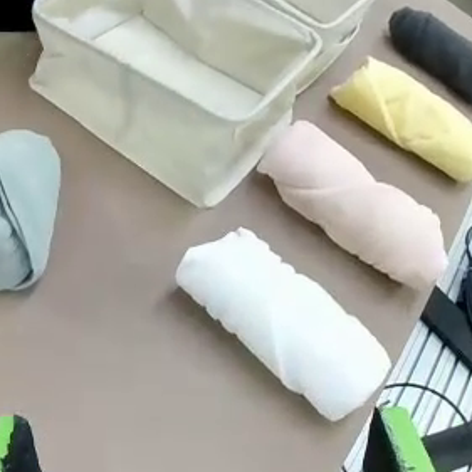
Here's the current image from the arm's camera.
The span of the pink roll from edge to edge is 81 mm.
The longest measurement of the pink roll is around 235 mm.
